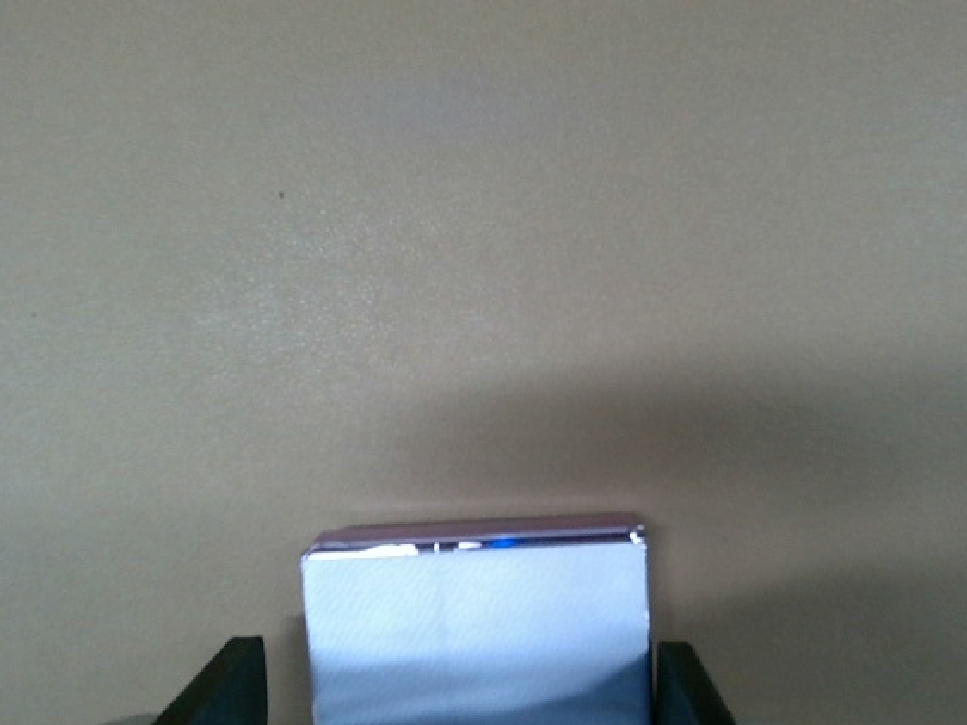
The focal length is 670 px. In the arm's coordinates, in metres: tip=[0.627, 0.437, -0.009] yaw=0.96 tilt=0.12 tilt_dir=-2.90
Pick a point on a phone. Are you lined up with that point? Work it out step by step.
Phone: at (474, 663)
Spot straight below the gripper: (468, 658)
Offset right in the image ≈ 0.005 m
Offset up in the image ≈ 0.006 m
Image right, in the arm's axes = (cos(yaw), sin(yaw)) = (cos(0.96), sin(0.96)) = (0.574, 0.819)
Image up, in the arm's axes = (-sin(yaw), cos(yaw)) = (-0.819, 0.574)
Move = offset right · image right + offset up · image up = 0.005 · (0.574, 0.819) + 0.006 · (-0.819, 0.574) = (-0.002, 0.008) m
Goal = tip + move = (0.627, 0.437) + (-0.002, 0.008) = (0.625, 0.445) m
Distance to move = √((-0.002)² + 0.008²) = 0.008 m
Lined up (within 0.02 m)? 0.008 < 0.02, so yes
